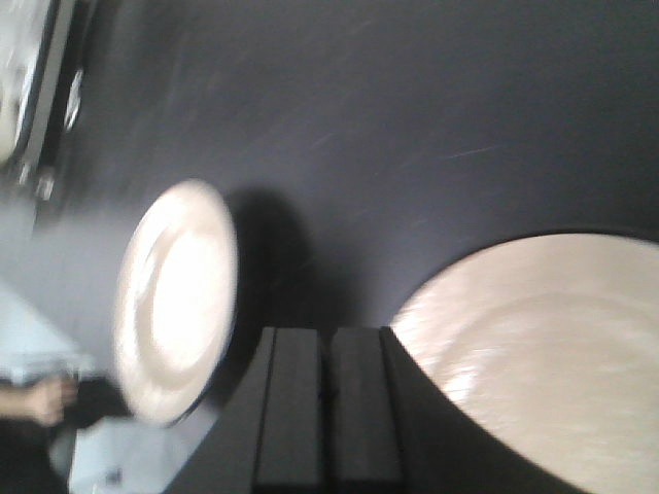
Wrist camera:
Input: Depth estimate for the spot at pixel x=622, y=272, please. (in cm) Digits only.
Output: 22.0
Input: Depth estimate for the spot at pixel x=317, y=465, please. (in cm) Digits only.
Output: 7.2
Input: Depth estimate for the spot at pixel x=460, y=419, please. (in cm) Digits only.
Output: 8.0
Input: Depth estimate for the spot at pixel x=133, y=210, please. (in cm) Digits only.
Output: 65.8
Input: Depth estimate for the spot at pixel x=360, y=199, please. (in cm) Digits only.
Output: 39.1
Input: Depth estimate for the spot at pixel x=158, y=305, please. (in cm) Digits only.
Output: 51.7
